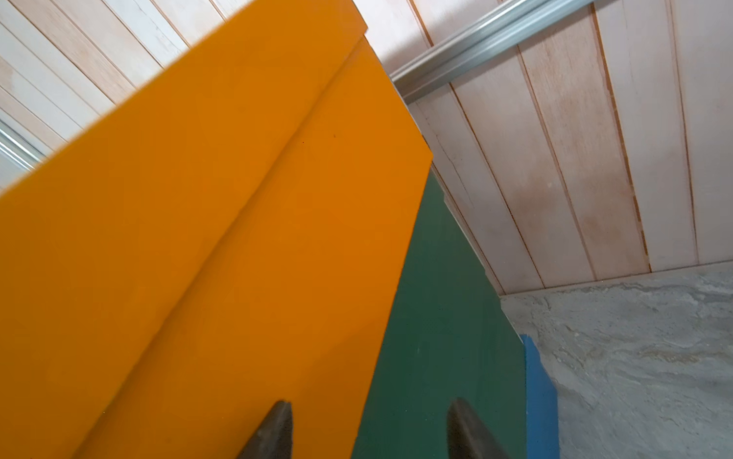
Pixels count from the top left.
(1) Quick one: depth of the spot at (62, 321) in millimeters?
Solution: 64 millimeters
(2) How far is the orange box at (175, 273) to the spot at (508, 35) in millimeters?
Solution: 331 millimeters
(3) What's the camera depth reading for the spot at (508, 35) in millimeters?
Solution: 299 millimeters
(4) Roughly how far is the spot at (521, 113) from the green box at (439, 350) in the actual scene in millimeters?
Solution: 297 millimeters
